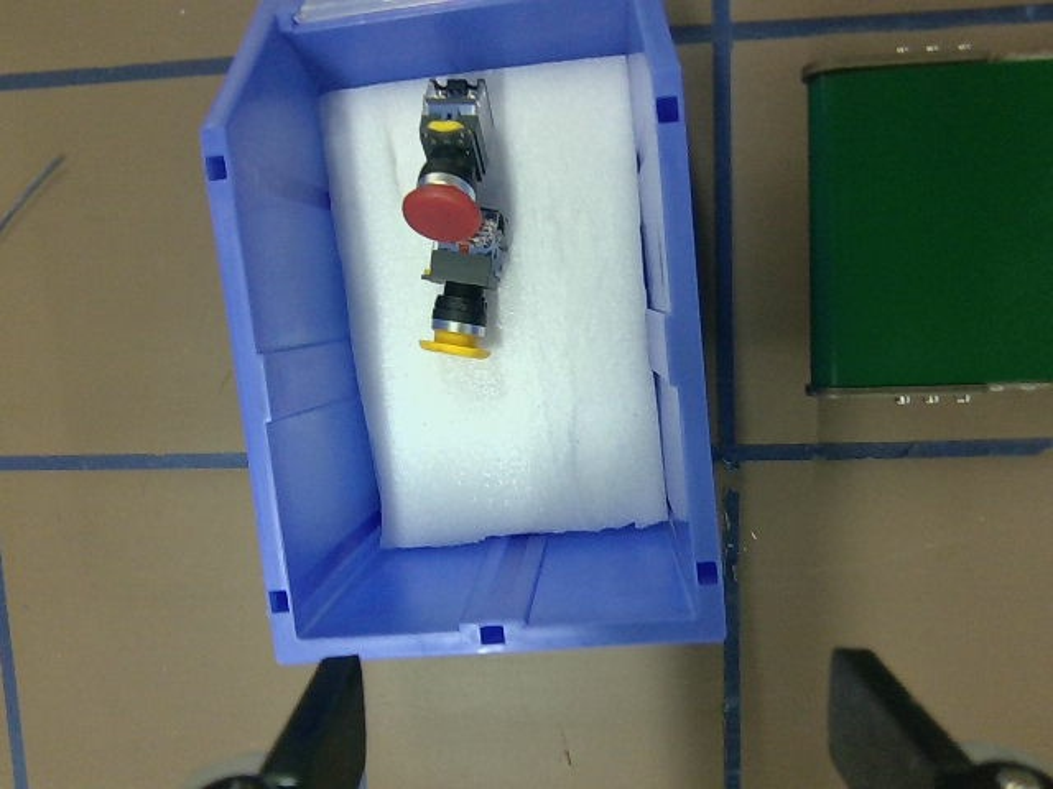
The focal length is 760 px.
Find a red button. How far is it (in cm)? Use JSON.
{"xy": [440, 212], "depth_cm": 37.2}
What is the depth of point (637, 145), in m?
0.399
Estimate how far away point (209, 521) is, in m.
0.494
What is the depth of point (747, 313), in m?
0.449
